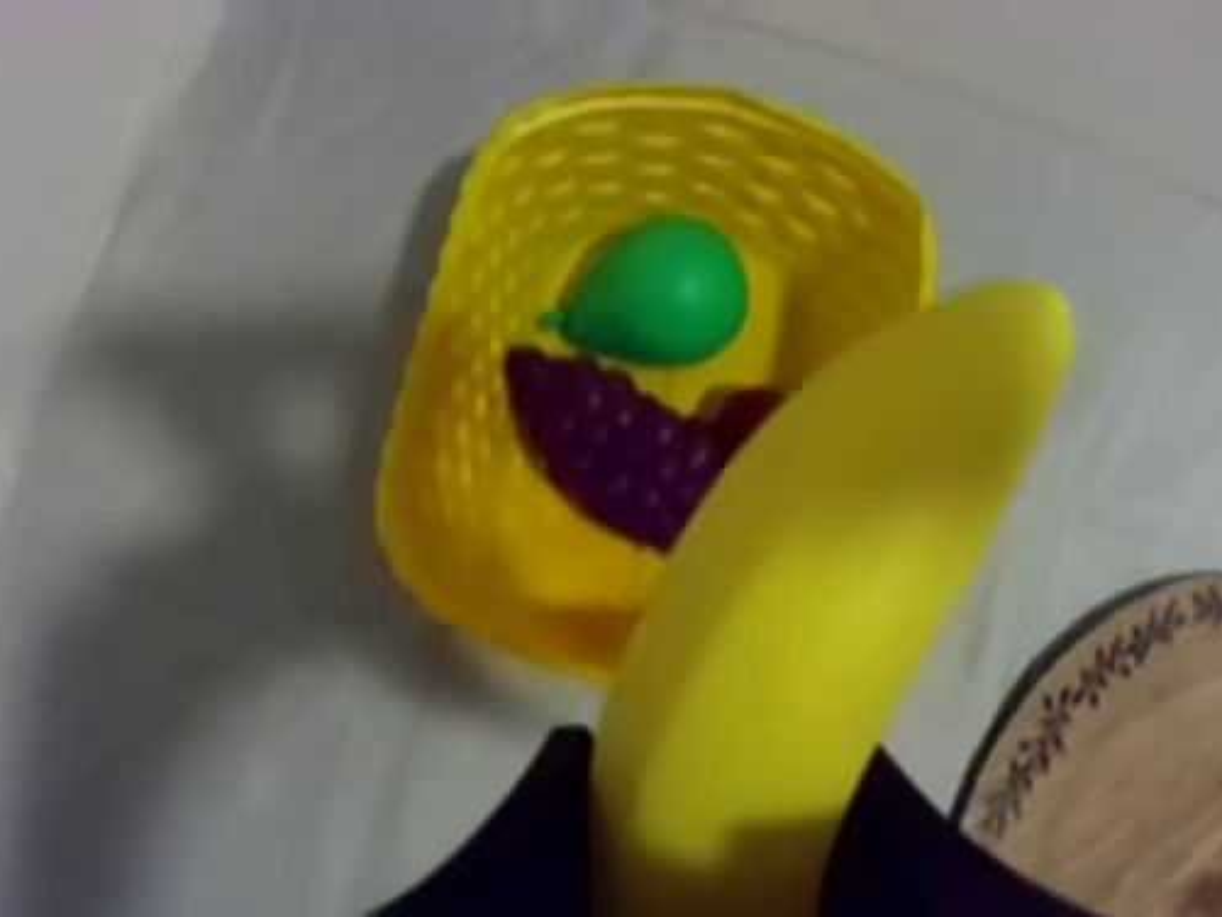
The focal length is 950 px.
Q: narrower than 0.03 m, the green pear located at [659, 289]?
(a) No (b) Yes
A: (a) No
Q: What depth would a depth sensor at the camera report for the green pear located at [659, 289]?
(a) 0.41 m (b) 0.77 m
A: (a) 0.41 m
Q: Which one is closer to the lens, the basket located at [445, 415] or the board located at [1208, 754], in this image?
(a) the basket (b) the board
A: (a) the basket
